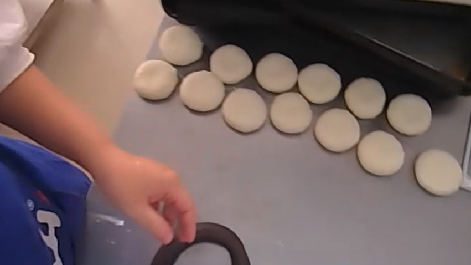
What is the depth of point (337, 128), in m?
0.622
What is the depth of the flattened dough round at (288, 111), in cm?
63.8
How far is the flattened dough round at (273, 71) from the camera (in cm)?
66.2
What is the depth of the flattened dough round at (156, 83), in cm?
64.7
